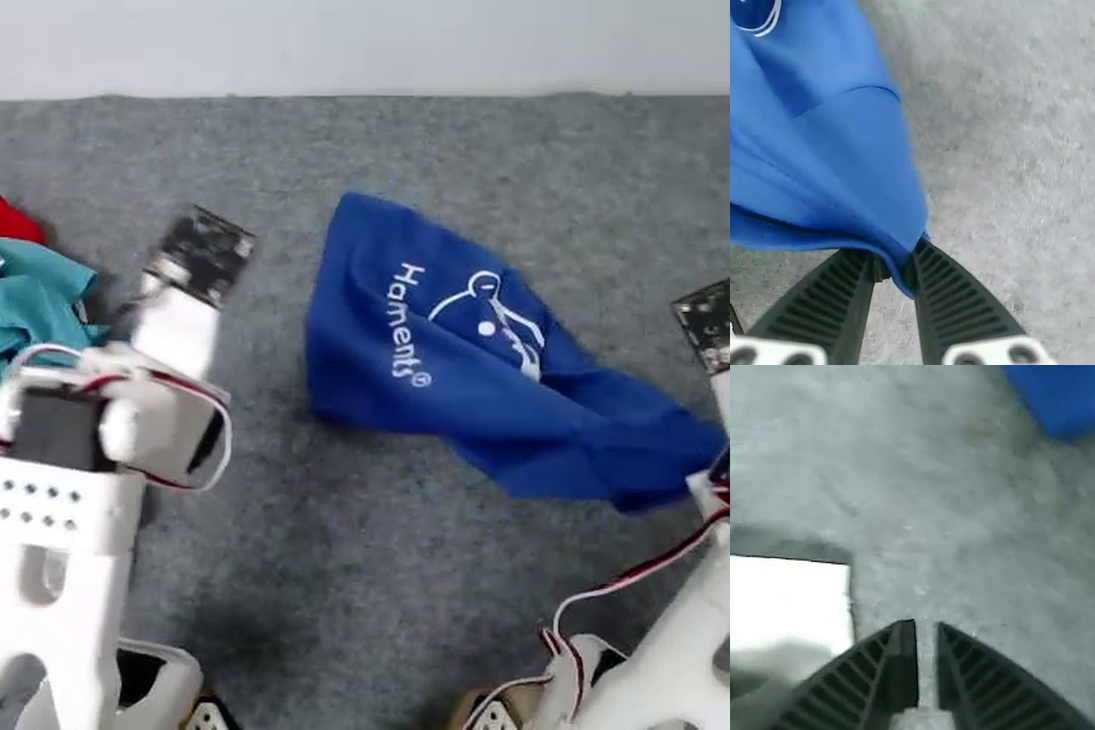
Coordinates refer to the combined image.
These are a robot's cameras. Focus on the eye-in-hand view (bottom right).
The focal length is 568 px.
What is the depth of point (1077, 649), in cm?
24.6
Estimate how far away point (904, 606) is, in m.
0.26
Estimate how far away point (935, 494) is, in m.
0.26
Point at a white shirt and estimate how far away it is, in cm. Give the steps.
Pixel: (757, 607)
Endpoints: (750, 670), (759, 559)
Size in pixels = √((759 - 750)² + (670 - 559)²) = 111 px
Real size ≈ 4.7 cm
Distance from the camera = focal length × real size / size in pixels = 568 × 4.7 / 111 = 24.1 cm
